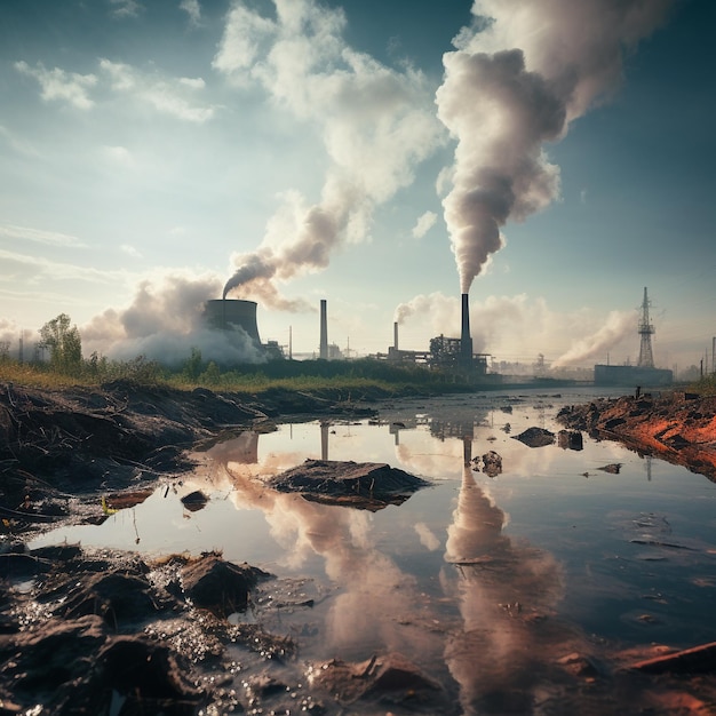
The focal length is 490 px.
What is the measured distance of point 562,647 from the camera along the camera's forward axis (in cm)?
388

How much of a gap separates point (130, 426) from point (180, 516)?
679cm

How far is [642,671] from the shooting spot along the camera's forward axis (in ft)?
11.7

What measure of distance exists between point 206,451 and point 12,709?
469 inches

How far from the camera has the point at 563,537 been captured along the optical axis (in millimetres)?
6742

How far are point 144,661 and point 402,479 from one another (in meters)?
6.99

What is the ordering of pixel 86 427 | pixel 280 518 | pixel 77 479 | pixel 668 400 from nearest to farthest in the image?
pixel 280 518 → pixel 77 479 → pixel 86 427 → pixel 668 400

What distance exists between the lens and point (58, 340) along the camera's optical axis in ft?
76.2

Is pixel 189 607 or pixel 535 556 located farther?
pixel 535 556

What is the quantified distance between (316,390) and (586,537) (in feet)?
109

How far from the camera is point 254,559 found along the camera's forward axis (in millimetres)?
5973

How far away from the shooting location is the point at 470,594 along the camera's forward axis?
4859 millimetres

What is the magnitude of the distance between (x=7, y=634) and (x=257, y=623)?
6.57ft

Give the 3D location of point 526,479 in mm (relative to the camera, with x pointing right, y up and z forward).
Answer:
(3614, -2610, 10547)

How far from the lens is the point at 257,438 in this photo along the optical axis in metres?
18.1

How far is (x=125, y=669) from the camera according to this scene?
331cm

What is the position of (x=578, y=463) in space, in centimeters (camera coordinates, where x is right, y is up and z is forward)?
(565, -271, 1262)

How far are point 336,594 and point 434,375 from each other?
62.1 metres

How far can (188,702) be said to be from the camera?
3.18 metres

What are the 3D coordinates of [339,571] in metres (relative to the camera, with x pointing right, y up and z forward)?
(-0.21, -2.40, 5.54)

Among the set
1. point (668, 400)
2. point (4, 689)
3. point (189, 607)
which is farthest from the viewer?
point (668, 400)

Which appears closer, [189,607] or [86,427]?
[189,607]

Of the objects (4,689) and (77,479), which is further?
(77,479)
